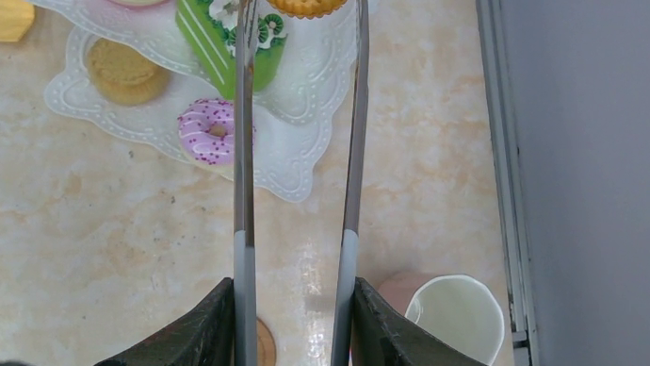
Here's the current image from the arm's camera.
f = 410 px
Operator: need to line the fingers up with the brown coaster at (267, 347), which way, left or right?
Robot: left
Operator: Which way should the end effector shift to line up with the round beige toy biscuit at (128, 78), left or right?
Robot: left
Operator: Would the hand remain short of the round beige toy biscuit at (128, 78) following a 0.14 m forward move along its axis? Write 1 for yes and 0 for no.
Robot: 1
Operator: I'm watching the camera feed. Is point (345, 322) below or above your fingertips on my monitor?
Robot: below
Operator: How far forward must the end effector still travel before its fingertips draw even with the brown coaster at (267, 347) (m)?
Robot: 0.082 m
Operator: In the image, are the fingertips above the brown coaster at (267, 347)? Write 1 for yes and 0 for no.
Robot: 1
